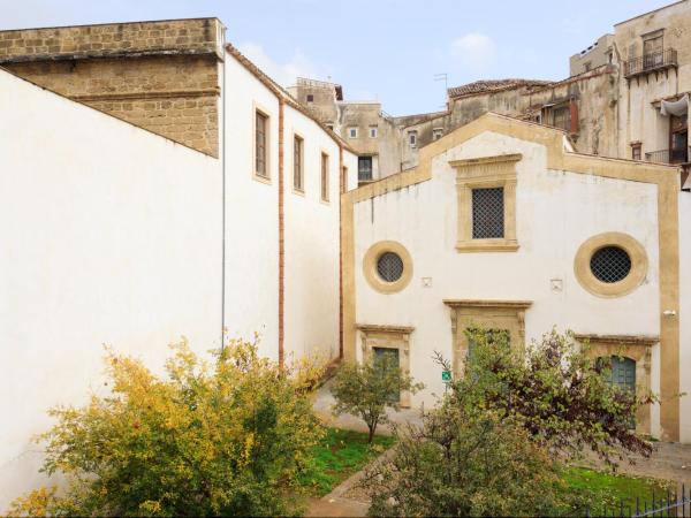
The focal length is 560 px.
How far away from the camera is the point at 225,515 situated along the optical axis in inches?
256

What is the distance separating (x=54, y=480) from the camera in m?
8.00

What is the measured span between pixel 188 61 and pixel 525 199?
8.53 metres

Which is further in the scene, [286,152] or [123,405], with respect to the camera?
[286,152]

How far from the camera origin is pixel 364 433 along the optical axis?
13531 millimetres

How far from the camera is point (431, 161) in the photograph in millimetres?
14781

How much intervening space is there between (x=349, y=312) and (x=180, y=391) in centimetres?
848

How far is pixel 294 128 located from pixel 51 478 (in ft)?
38.7

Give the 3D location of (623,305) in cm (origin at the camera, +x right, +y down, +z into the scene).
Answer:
(633, 106, 1275)

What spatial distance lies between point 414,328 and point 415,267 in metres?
1.63

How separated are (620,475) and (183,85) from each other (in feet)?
39.8

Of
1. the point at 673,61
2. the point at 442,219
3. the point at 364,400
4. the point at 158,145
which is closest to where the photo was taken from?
the point at 158,145

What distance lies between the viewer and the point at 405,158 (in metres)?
35.6

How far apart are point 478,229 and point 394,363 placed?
405cm

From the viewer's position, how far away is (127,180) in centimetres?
952

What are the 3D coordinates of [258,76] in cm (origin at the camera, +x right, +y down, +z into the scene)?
(-224, -471, 1446)

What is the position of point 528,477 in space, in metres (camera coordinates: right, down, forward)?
(2.13, 2.55, 6.55)

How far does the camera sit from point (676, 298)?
40.2 feet

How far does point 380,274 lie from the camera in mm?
15594

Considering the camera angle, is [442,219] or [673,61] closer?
[442,219]

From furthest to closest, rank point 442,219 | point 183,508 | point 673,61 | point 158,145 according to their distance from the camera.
1. point 673,61
2. point 442,219
3. point 158,145
4. point 183,508

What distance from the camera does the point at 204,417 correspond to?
677cm
